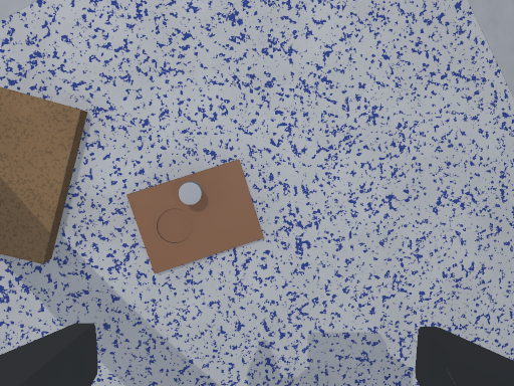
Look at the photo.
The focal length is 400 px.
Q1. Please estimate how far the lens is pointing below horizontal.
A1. 82 deg.

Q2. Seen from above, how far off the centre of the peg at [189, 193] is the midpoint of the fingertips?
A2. 4.4 cm.

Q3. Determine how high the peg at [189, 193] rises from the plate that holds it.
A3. 2.7 cm.

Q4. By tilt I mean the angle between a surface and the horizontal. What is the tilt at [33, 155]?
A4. 0 deg.

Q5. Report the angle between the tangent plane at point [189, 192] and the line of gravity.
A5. 90 deg.

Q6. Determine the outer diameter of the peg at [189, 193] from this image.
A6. 2.3 cm.

